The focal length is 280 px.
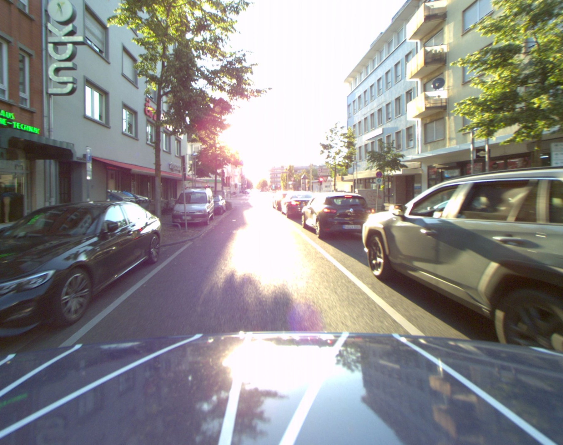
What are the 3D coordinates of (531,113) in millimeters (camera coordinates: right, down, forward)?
(7363, -3275, 9055)

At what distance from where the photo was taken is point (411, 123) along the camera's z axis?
23.9 meters

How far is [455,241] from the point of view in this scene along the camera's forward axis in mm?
3180

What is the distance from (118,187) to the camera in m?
13.8

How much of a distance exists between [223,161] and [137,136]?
902 centimetres

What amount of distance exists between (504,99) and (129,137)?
1597 cm

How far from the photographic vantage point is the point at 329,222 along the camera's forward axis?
848 cm

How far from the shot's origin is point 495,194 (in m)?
2.94

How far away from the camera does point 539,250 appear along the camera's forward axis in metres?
2.44

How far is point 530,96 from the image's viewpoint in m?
8.47

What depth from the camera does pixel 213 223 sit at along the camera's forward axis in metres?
14.5

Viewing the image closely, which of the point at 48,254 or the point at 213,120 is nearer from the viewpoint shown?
the point at 48,254

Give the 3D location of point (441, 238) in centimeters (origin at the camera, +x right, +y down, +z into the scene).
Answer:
(175, 16, 343)

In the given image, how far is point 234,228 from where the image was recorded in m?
12.5

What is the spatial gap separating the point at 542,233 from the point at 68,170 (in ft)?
41.6

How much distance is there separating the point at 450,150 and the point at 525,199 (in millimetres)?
16637

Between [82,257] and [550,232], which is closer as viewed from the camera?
[550,232]

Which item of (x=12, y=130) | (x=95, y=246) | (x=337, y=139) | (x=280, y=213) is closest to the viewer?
(x=95, y=246)

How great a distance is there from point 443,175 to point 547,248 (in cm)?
2068

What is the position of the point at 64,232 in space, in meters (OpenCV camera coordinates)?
(-3.94, 0.19, 4.79)

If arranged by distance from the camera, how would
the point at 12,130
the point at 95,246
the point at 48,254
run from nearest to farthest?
1. the point at 48,254
2. the point at 95,246
3. the point at 12,130

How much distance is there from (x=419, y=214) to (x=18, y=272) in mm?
4800
